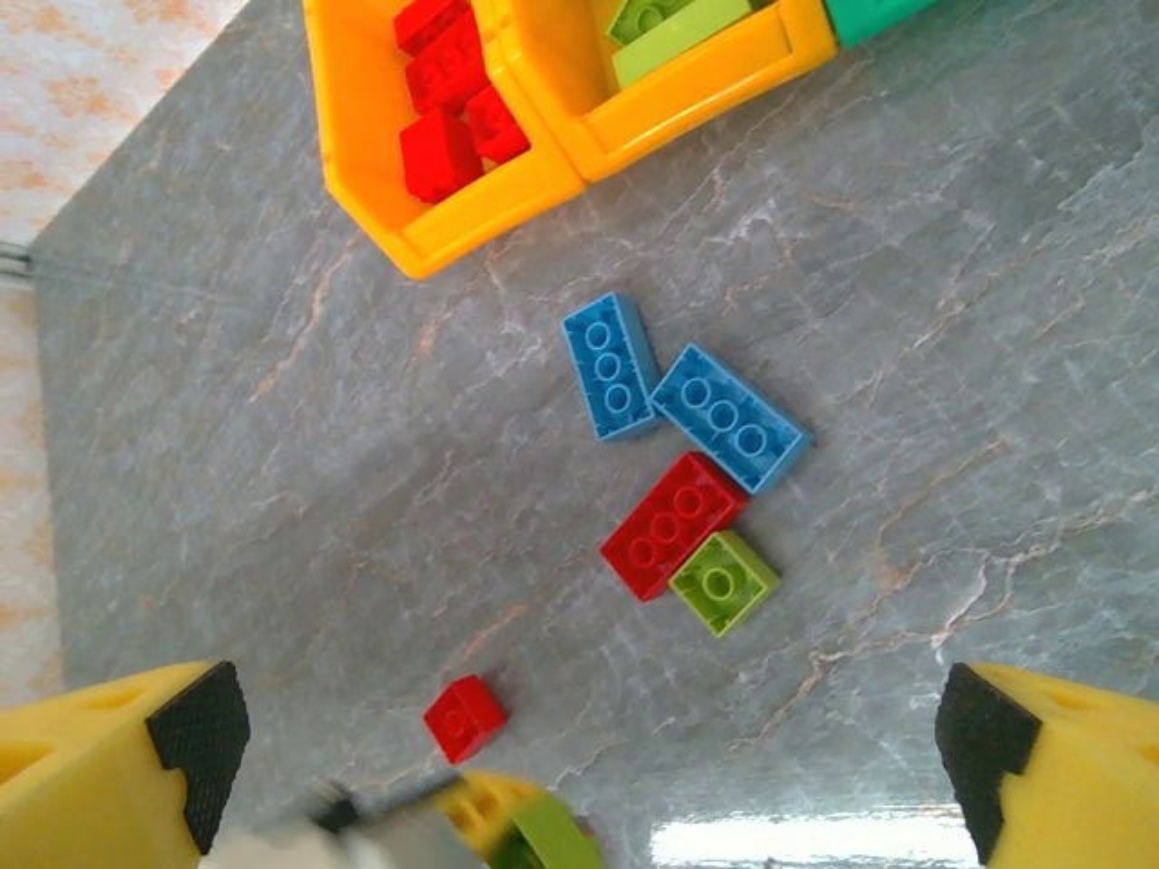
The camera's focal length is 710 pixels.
Locate the small lime brick located at column 727, row 578 first; is the orange bin located at column 359, row 82 on its left or right side in the image?
a: right
b: left

b

To get to the small lime brick located at column 727, row 578, does the orange bin located at column 359, row 82 need to travel up or down in the frame?
a: down
b: up

a

The small lime brick located at column 727, row 578 wider than 3.3 in?
a: Yes
b: No

b

